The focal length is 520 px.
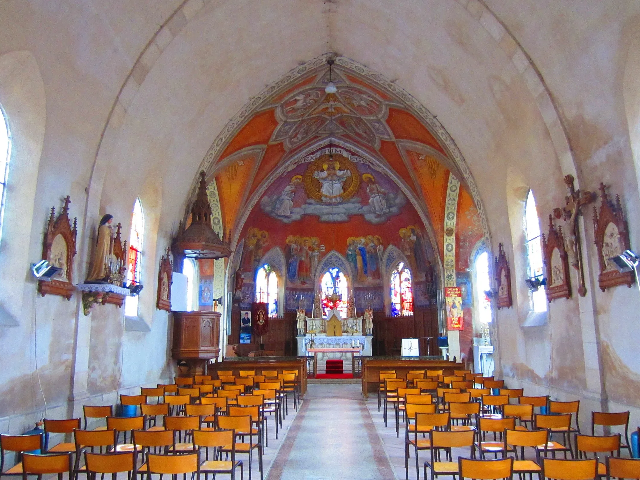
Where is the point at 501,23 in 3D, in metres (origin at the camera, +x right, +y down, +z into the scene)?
(3.82, -4.56, 10.89)

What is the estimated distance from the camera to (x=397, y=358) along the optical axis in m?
21.2

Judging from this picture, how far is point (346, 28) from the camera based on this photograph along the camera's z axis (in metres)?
15.4

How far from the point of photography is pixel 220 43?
13.3 m

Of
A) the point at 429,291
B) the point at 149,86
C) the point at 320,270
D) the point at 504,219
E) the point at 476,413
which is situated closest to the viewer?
the point at 476,413

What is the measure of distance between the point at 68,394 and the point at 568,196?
1065 centimetres

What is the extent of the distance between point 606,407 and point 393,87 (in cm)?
1139

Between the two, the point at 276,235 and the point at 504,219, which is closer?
the point at 504,219

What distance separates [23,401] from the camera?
8.59 meters

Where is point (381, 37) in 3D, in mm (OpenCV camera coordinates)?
(1769, -5853, 14927)

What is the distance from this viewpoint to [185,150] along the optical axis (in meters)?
15.2

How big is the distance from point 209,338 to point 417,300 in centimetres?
1425

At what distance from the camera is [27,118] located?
358 inches

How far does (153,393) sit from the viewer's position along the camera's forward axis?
10452 mm

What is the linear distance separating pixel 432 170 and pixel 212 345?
38.1 ft

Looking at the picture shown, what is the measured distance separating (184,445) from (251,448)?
46.9 inches

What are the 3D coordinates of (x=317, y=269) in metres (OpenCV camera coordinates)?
(-0.17, 1.69, 30.09)

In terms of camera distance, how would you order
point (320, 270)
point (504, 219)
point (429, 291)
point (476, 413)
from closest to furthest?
point (476, 413) < point (504, 219) < point (429, 291) < point (320, 270)

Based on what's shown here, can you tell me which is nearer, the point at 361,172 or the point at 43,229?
the point at 43,229

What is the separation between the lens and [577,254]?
10436 mm

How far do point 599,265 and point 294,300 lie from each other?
21.0 meters

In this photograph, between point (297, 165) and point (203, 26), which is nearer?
point (203, 26)

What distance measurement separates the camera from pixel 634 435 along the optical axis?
7.25m
